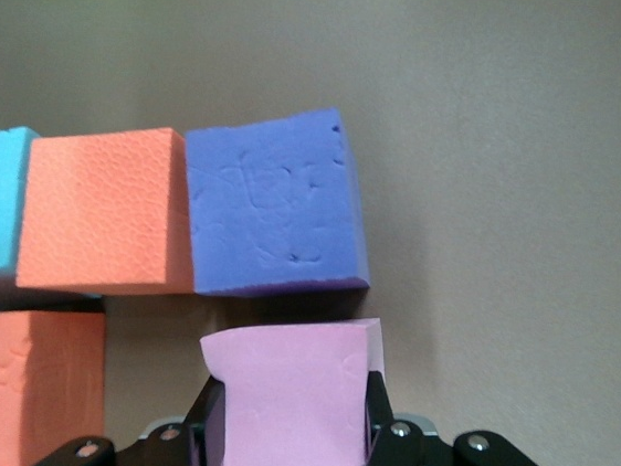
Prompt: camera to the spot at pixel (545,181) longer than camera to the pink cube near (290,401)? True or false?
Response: True

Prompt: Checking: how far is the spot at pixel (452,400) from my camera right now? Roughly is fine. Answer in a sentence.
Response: Judging by eye, the spot at pixel (452,400) is 18 cm from the camera.

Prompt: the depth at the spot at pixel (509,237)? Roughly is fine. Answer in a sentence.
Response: From where the picture was taken, the spot at pixel (509,237) is about 19 cm away.

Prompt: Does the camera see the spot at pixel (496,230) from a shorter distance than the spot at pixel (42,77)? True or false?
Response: True

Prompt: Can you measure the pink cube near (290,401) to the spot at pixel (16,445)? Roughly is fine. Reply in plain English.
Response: Straight-line distance, the pink cube near (290,401) to the spot at pixel (16,445): 10 cm.

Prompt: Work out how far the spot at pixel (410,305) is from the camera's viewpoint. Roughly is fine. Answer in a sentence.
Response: In this image, the depth of the spot at pixel (410,305) is roughly 19 cm.

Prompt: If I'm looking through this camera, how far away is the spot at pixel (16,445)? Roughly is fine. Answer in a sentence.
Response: The camera depth at the spot at pixel (16,445) is 15 cm.

